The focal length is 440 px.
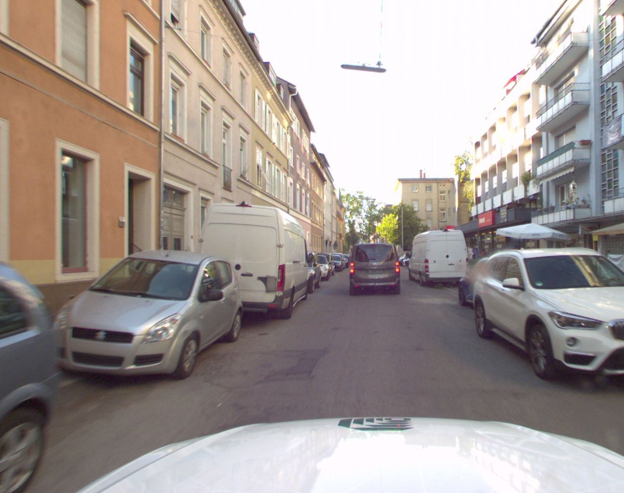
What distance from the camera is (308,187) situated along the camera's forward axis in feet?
147

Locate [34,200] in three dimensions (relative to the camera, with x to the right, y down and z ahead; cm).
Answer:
(-500, -83, 891)

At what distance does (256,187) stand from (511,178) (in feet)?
118

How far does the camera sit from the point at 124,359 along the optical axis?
5526 millimetres

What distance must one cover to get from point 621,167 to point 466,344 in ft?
49.0

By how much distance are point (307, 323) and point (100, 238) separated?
5100mm

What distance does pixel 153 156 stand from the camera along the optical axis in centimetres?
1336

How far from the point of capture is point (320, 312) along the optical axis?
11.7 meters

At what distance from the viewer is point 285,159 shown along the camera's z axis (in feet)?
108

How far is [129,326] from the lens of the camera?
558cm

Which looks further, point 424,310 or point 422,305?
point 422,305

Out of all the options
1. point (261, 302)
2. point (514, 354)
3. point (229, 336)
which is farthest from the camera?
point (261, 302)

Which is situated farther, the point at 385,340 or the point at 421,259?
the point at 421,259

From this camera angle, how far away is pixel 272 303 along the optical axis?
380 inches

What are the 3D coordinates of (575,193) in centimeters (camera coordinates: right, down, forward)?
(1402, -277, 2197)

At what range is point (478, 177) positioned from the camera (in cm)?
6319

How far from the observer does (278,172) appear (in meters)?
30.8

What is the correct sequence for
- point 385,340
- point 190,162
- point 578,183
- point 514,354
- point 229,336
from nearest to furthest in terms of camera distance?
point 514,354, point 385,340, point 229,336, point 190,162, point 578,183

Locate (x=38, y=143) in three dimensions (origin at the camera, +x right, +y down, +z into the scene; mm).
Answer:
(-4977, -1880, 8998)

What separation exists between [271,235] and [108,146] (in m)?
4.63

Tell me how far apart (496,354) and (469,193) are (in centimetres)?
6767

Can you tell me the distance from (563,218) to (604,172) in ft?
9.41

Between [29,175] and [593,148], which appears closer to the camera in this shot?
[29,175]
